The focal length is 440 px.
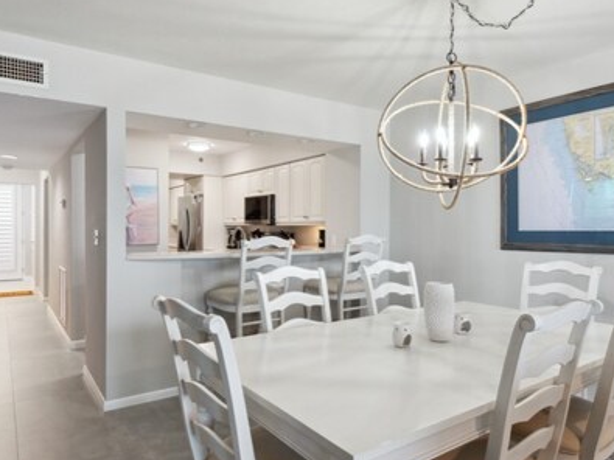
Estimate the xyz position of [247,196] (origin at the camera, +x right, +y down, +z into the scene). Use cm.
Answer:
(-87, -50, 664)

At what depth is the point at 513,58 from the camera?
3005 millimetres

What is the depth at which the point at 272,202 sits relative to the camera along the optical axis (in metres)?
6.02

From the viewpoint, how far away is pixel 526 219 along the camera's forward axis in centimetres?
325

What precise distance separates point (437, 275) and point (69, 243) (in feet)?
12.0

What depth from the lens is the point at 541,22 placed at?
245cm

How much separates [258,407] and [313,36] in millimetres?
2180

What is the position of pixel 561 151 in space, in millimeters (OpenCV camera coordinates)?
(1779, -547, 3043)

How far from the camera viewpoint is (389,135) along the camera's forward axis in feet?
14.9

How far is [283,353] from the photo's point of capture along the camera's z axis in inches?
68.5

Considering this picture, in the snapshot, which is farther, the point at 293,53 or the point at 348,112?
the point at 348,112

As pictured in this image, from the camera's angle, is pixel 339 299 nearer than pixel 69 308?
Yes

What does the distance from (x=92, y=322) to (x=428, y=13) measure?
10.2 feet

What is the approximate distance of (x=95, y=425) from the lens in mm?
2812

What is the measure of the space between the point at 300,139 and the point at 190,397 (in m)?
2.91

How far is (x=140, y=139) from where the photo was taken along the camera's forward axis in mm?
4958

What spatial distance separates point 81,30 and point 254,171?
391 centimetres

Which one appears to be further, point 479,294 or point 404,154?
point 404,154

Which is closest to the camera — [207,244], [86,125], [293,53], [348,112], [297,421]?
[297,421]

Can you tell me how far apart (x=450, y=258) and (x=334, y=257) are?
108cm

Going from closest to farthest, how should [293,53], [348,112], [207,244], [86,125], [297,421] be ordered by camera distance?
1. [297,421]
2. [293,53]
3. [86,125]
4. [348,112]
5. [207,244]

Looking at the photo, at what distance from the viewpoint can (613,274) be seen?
2.80 meters

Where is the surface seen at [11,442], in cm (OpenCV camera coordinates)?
(-169, 122, 259)
